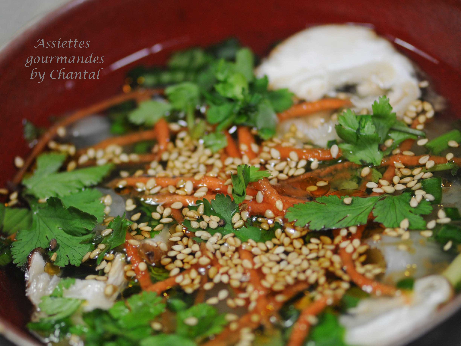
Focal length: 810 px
Prompt: Length of the cilantro leaf at (331,212)?
Response: 2.2 centimeters

Prompt: Length of the cilantro sprig at (359,212)?
Response: 3.7 centimeters

Prompt: Which is further off, the julienned carrot at (74,119) or the cilantro sprig at (359,212)?
Response: The julienned carrot

